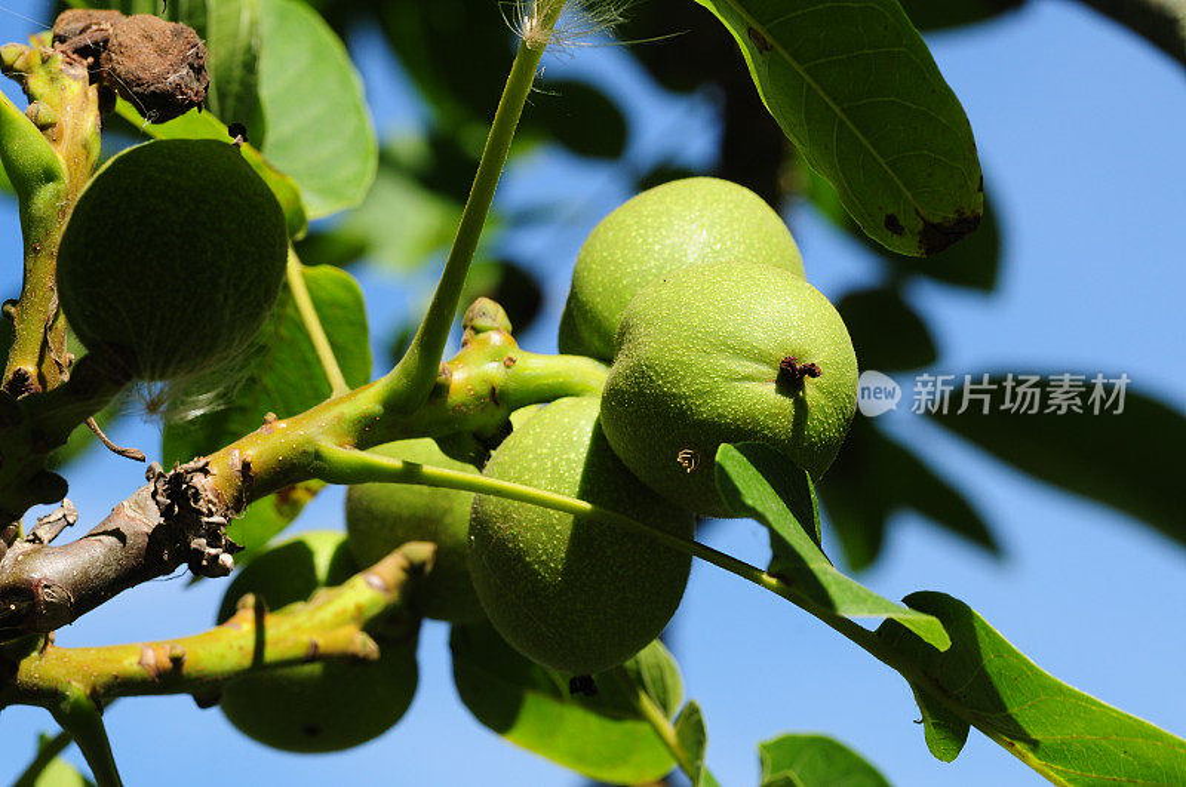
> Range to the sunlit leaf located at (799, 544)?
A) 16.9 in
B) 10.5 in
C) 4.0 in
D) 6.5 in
B
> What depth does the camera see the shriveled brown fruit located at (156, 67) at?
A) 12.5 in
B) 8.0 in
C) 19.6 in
A
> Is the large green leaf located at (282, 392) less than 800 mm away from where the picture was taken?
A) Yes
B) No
A
